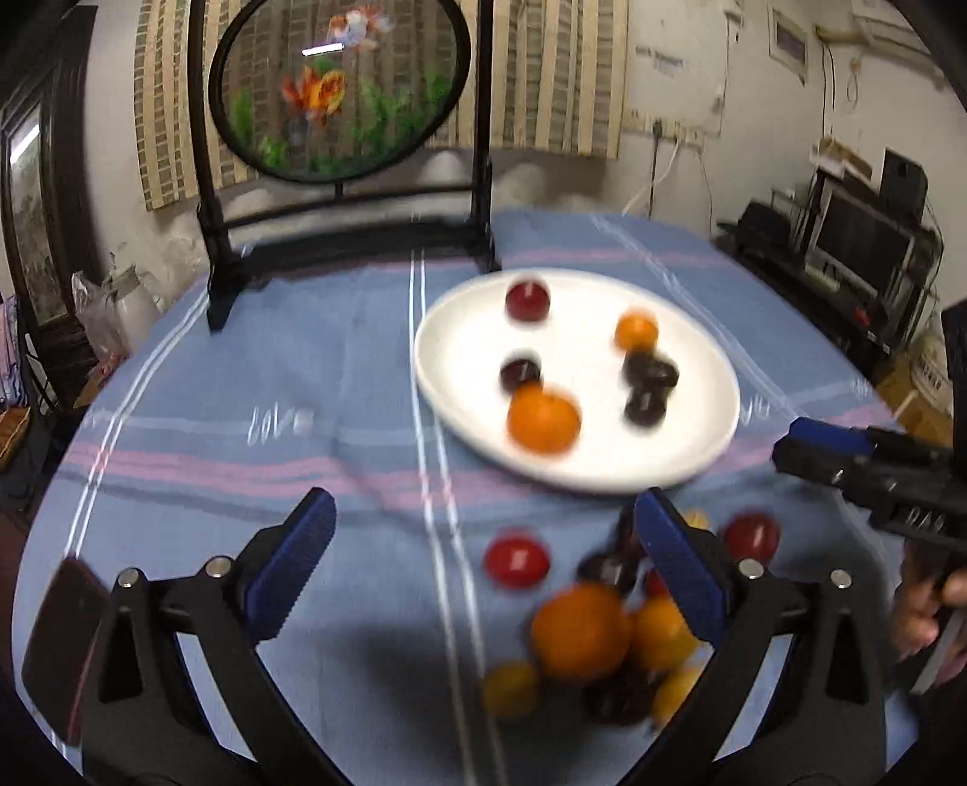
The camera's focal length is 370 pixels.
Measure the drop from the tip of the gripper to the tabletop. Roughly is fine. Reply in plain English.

The drop is 3 inches.

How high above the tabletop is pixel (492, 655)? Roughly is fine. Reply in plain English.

It's 0 inches up.

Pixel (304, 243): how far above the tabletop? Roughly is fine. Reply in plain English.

It's 2 inches up.

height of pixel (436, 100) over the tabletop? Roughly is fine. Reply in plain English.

It's 8 inches up.

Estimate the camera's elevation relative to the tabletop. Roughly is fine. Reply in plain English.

It's 8 inches up.

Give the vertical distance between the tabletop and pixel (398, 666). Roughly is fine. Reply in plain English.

It's 0 inches up.

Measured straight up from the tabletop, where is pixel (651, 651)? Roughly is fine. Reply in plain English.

It's 1 inch up.

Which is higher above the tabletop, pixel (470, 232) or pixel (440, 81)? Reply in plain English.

It's pixel (440, 81).

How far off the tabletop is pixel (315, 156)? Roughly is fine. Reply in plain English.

It's 6 inches up.

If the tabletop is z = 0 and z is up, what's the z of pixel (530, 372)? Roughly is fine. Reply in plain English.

Its height is 1 inch.

